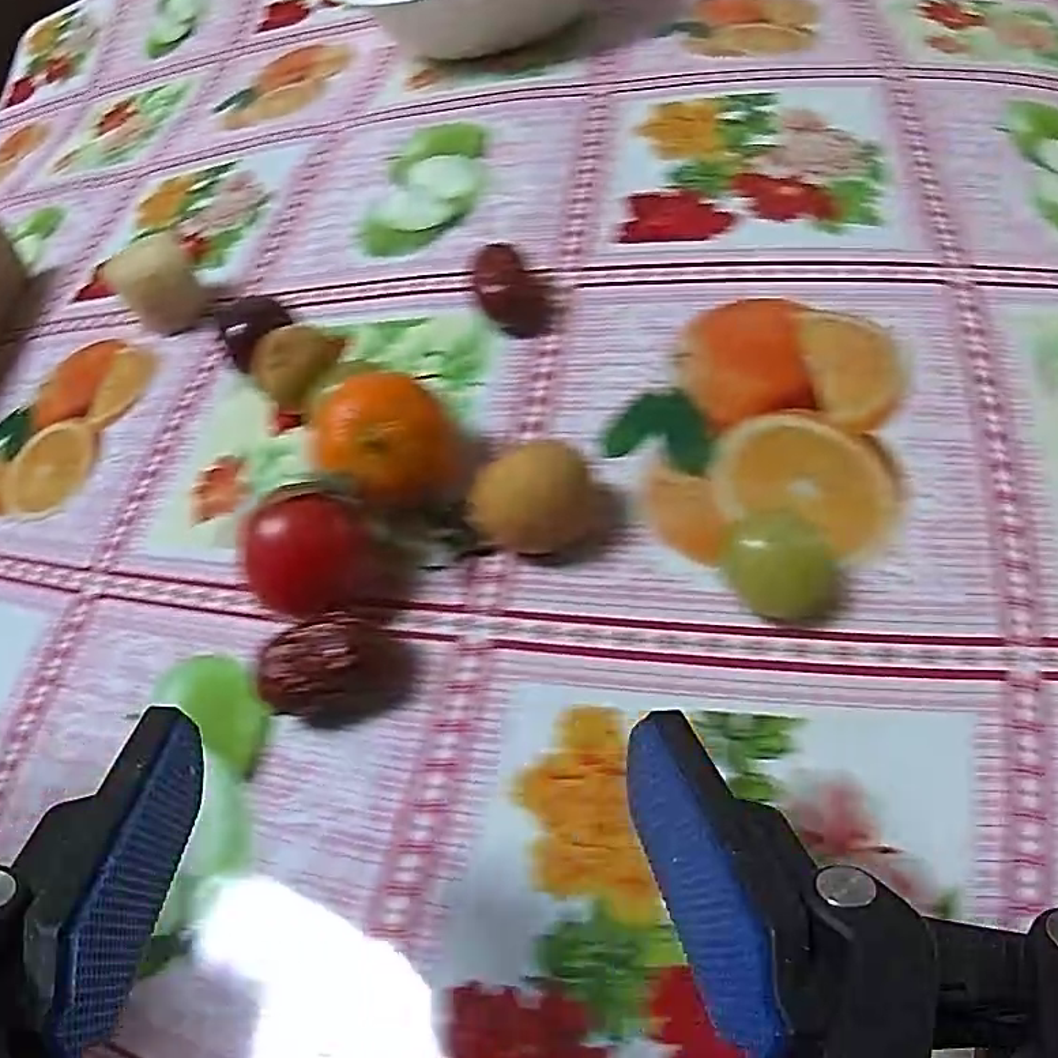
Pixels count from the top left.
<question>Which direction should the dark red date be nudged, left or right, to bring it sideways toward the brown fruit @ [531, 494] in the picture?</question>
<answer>right</answer>
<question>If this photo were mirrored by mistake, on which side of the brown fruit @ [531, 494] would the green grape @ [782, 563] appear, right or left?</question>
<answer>left</answer>
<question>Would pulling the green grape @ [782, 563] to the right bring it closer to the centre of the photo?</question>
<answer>no</answer>
